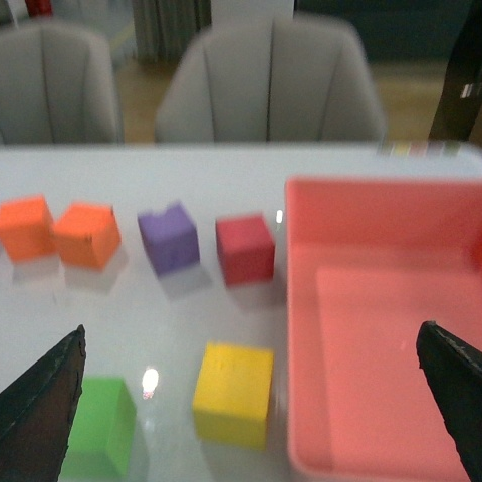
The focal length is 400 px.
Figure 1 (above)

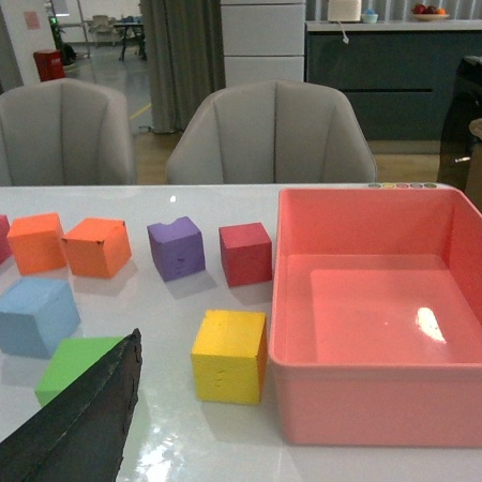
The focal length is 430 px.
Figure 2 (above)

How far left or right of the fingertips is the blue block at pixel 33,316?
About 9.5 in left.

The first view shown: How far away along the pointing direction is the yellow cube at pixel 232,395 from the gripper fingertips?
5.9 in forward.

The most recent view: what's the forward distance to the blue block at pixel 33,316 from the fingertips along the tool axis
Estimated 10.0 in.

